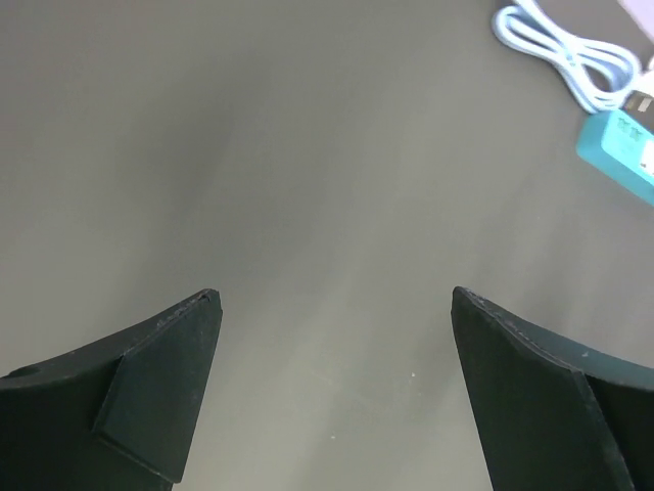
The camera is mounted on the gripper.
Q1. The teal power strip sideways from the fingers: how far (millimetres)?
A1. Approximately 290 millimeters right.

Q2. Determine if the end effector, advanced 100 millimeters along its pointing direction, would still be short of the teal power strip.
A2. yep

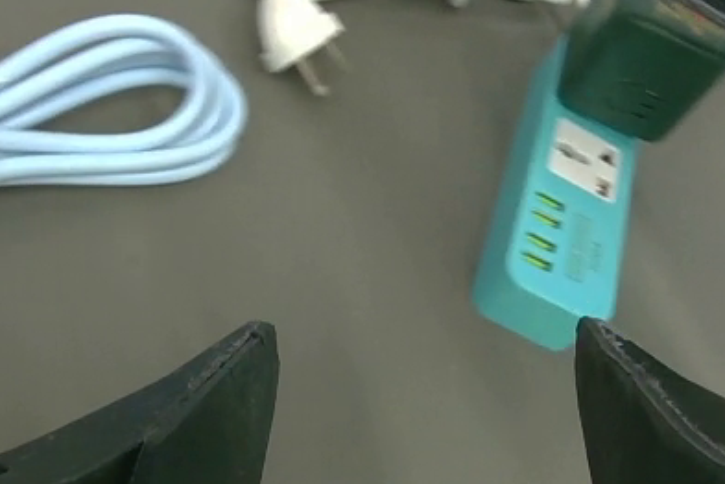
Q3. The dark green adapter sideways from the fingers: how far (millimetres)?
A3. Approximately 90 millimeters right.

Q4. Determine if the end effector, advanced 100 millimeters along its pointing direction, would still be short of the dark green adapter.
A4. yep

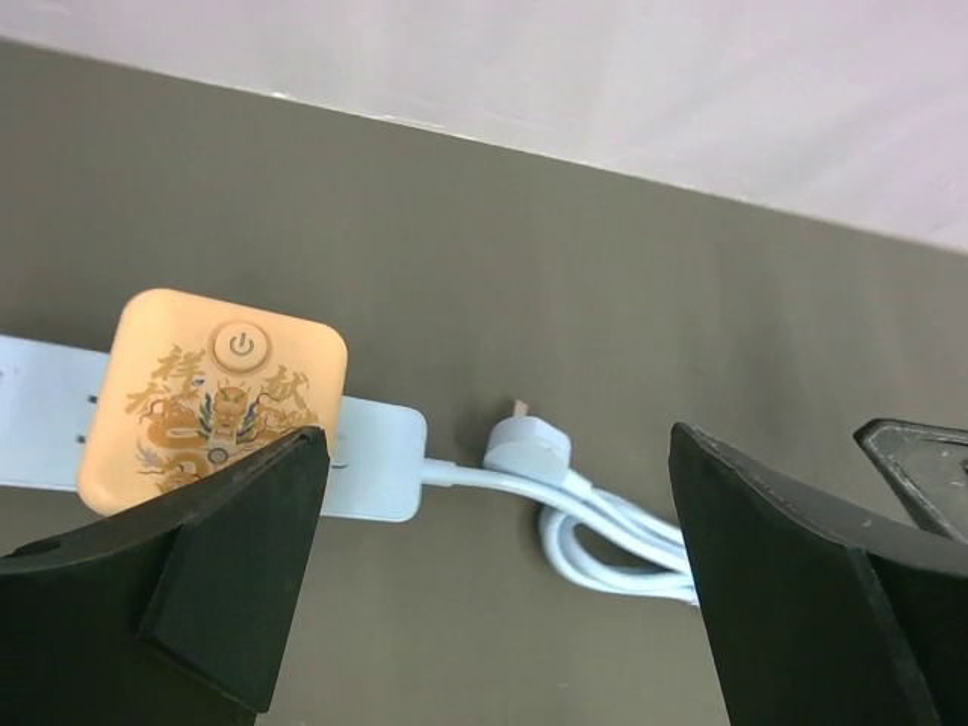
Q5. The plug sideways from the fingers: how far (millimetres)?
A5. Approximately 13 millimeters right.

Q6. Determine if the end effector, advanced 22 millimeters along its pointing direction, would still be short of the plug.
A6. yep

